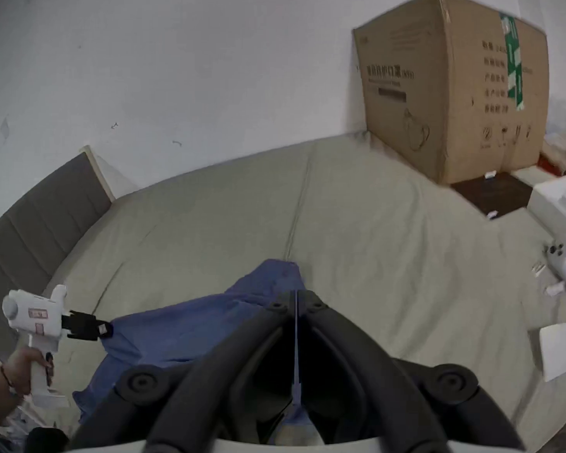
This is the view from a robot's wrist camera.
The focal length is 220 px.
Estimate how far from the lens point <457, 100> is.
about 328 millimeters
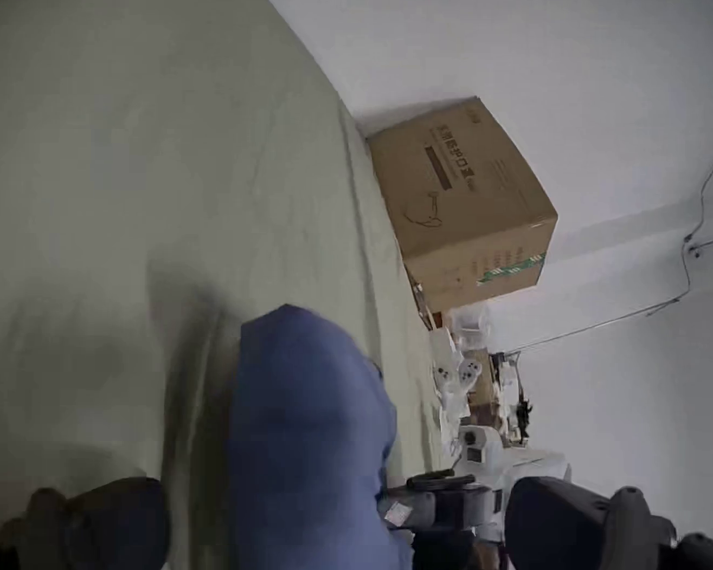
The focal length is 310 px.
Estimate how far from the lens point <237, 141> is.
about 217 millimeters
